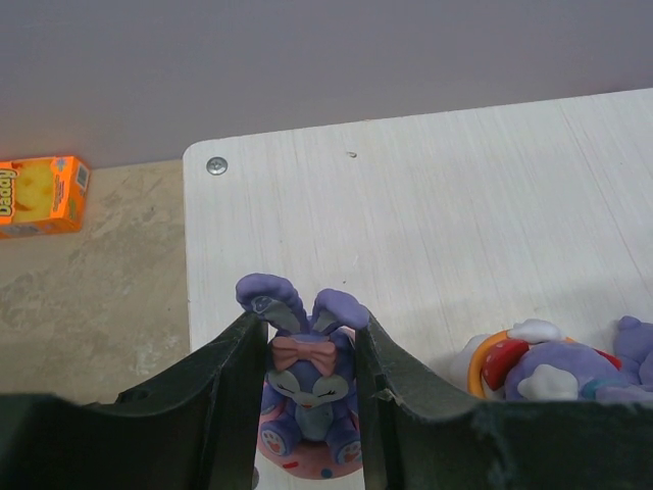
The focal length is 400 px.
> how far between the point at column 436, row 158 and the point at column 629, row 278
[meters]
Around 0.121 meters.
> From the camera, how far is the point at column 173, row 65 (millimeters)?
About 471 millimeters from the camera.
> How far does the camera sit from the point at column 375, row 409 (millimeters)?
I'd say 79 millimeters.
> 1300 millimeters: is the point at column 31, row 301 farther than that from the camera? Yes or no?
no
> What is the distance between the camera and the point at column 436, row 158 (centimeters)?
It's 23.3 centimeters away.
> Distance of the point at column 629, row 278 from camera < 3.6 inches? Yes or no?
no
